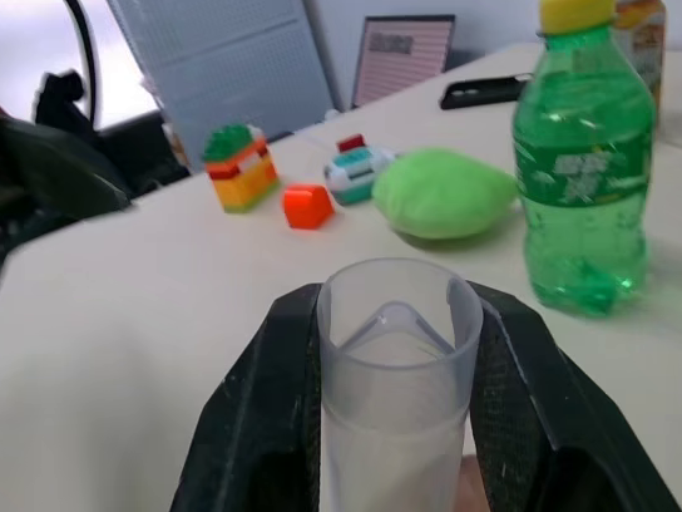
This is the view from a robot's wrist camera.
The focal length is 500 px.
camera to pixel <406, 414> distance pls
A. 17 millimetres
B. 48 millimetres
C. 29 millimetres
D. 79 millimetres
D. 79 millimetres
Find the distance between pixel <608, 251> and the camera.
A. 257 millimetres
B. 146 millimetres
A. 257 millimetres
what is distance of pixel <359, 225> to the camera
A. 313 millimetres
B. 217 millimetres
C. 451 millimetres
C. 451 millimetres
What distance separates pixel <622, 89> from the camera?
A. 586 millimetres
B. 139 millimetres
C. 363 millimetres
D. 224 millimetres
D. 224 millimetres
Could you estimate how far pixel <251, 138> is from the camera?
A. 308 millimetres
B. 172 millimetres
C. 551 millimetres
C. 551 millimetres
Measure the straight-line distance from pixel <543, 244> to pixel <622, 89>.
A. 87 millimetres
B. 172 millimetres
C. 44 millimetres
A. 87 millimetres
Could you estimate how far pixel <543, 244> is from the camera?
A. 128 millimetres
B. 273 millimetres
B. 273 millimetres
